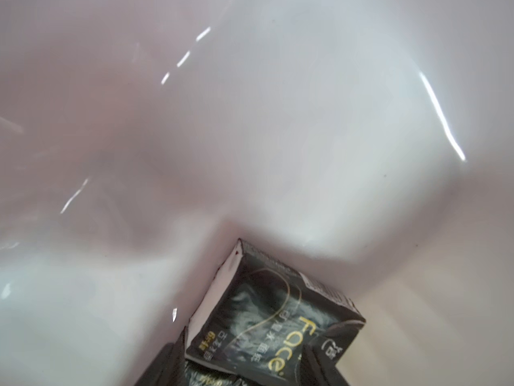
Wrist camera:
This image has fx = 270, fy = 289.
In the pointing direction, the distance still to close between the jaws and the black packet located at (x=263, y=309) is 14 mm.
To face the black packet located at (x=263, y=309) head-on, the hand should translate 7 mm right and 8 mm up.
